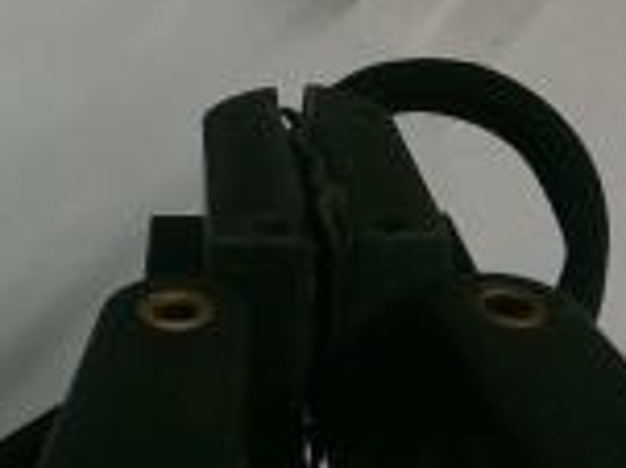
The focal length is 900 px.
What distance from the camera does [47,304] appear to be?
179 millimetres

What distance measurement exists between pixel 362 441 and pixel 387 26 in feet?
0.50

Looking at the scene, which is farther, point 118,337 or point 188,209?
point 188,209

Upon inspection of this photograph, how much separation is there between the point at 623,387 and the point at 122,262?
5.17 inches

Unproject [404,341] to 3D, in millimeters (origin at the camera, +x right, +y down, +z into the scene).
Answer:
(8, 9, 83)

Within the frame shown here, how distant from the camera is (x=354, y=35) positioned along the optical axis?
218 mm

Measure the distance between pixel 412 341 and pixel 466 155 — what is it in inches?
5.22

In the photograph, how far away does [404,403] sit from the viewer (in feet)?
0.28

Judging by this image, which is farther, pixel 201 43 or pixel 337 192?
pixel 201 43

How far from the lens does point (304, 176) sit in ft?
0.32

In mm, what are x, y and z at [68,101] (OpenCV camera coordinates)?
(-55, -30, 197)

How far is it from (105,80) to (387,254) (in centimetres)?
13.7

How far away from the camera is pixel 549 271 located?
202 mm

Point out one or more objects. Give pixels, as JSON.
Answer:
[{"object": "ring", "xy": [503, 138]}]

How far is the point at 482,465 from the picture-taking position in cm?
6.8

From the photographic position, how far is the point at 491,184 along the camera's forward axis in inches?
8.20

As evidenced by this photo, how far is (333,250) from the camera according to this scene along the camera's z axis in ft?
0.28
